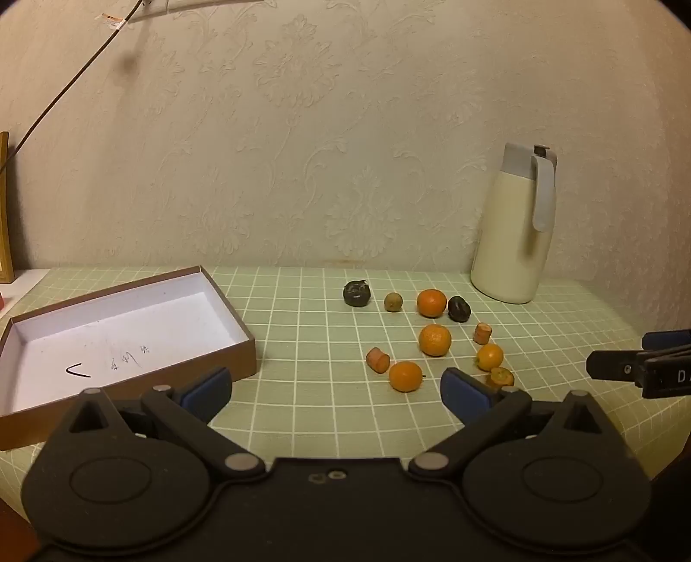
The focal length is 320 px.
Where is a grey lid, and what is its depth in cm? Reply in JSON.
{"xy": [517, 162], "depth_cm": 42.0}
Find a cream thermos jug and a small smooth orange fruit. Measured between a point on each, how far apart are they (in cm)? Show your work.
Cream thermos jug: pixel (517, 225), depth ≈ 44.0 cm
Small smooth orange fruit: pixel (435, 338), depth ≈ 35.6 cm
Offset across the image ≈ 23.2 cm
Depth offset = 44.0 - 35.6 = 8.4 cm
Total distance = √(offset across the image² + depth offset²) = √(23.2² + 8.4²) = 24.7 cm
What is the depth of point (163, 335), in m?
0.359
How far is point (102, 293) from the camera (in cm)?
36.2
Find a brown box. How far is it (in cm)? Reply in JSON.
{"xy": [166, 328], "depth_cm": 37.3}
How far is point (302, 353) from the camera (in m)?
0.361
